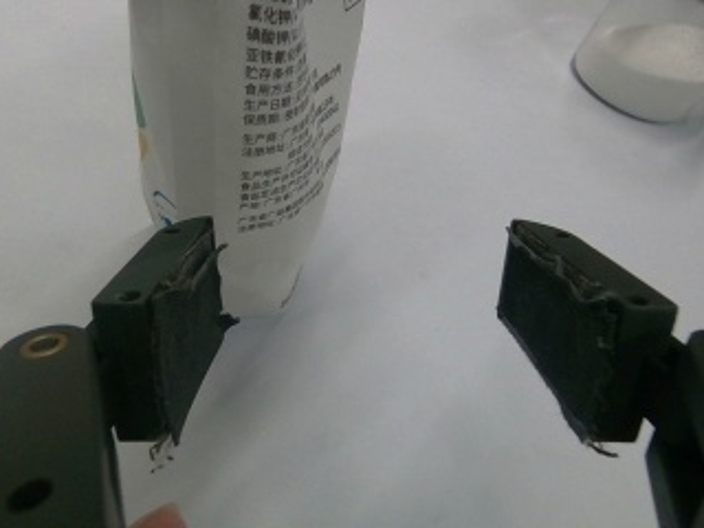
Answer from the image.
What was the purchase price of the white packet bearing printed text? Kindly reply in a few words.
The photo cannot show its price

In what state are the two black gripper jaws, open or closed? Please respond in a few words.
Open, with a wide gap

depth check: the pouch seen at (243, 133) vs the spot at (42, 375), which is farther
The pouch seen at (243, 133) sits farther back.

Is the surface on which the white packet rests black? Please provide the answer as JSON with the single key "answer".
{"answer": "no"}

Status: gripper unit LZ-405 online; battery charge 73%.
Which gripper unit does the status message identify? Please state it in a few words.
Unit LZ-405

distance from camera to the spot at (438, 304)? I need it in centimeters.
Close to 17.8 cm.

